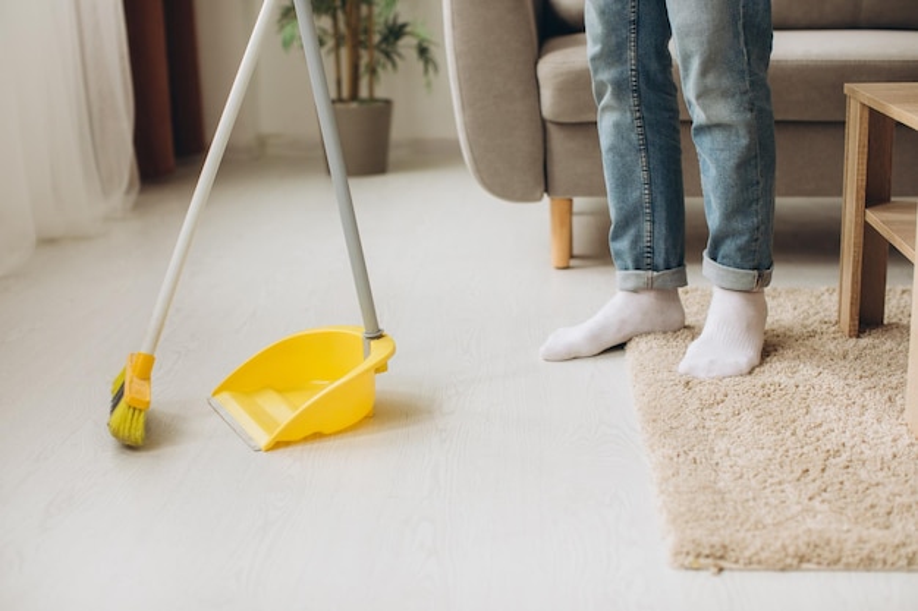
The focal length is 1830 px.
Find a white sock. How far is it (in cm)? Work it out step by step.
Position in the image: (618, 324)
Endpoints: (540, 353), (681, 301)
Apparent span = √((681 - 540)² + (353 - 301)²) = 150 px
True span ≈ 24.0 cm
Distance from the camera = focal length · true span / apparent span = 1830 · 24.0 / 150 = 292.8 cm
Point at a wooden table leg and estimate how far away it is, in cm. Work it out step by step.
Position in the image: (854, 223)
Endpoints: (857, 334), (865, 106)
Apparent span = √((865 - 857)² + (334 - 106)²) = 228 px
True span ≈ 36.6 cm
Distance from the camera = focal length · true span / apparent span = 1830 · 36.6 / 228 = 293.8 cm
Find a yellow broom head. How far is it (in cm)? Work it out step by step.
Position in the image: (131, 400)
Endpoints: (125, 444), (138, 353)
Apparent span = √((138 - 125)² + (444 - 353)²) = 92 px
True span ≈ 13.1 cm
Distance from the camera = focal length · true span / apparent span = 1830 · 13.1 / 92 = 260.6 cm
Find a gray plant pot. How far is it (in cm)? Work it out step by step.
Position in the image: (364, 135)
Endpoints: (362, 100), (367, 175)
Apparent span = √((367 - 362)² + (175 - 100)²) = 75 px
True span ≈ 19.0 cm
Distance from the camera = focal length · true span / apparent span = 1830 · 19.0 / 75 = 463.6 cm
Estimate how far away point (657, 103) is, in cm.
284.4
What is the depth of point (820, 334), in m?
2.93
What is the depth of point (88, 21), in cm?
401.9
